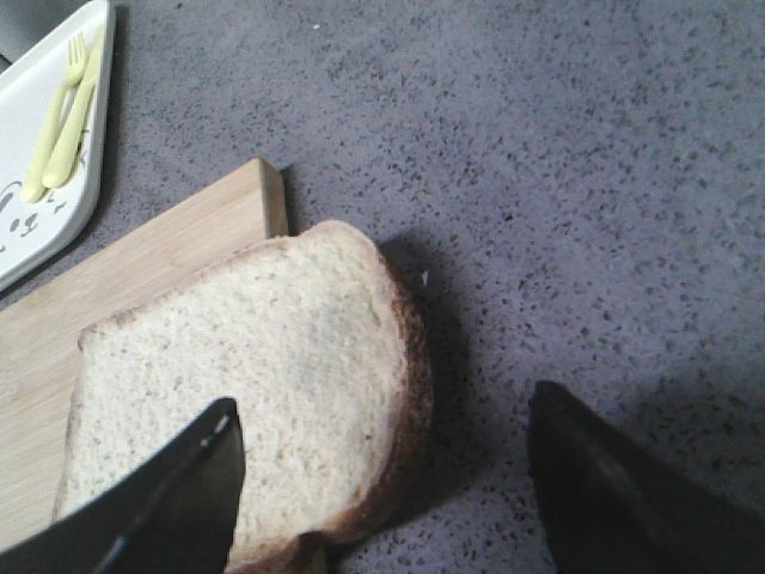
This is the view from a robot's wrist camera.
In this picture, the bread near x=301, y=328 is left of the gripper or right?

left

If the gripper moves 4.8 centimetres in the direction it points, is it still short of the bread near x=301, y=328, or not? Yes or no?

yes

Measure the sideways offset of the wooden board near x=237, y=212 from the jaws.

0.065 metres left

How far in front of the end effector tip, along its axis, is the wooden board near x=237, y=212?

approx. 0.147 metres

